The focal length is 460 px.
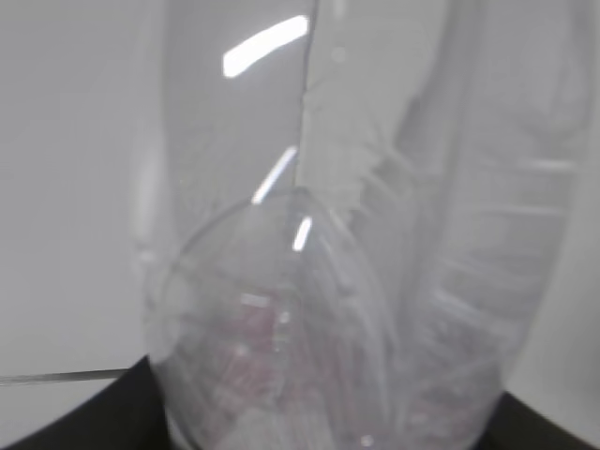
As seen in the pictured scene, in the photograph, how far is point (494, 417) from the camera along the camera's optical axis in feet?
0.243

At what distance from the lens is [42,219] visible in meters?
0.315

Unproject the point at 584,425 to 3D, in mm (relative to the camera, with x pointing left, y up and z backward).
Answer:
(-170, -129, -277)

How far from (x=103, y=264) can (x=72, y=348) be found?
0.216 feet

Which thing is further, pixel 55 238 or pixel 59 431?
pixel 55 238

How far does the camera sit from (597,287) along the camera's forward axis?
0.268 m

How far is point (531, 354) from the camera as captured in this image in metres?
0.324

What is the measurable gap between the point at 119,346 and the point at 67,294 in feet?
0.171

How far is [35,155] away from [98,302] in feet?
0.358

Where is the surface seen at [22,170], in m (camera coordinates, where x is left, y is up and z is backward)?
(0.184, 0.026, -0.310)

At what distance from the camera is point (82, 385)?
0.337 metres

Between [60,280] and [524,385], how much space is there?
33.5cm

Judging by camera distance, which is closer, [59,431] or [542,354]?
[59,431]

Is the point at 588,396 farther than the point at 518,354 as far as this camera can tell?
No

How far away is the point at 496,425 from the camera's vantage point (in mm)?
72

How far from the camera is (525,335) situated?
1.077 ft

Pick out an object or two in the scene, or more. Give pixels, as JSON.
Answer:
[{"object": "bottle", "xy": [357, 233]}]

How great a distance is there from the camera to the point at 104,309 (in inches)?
13.01
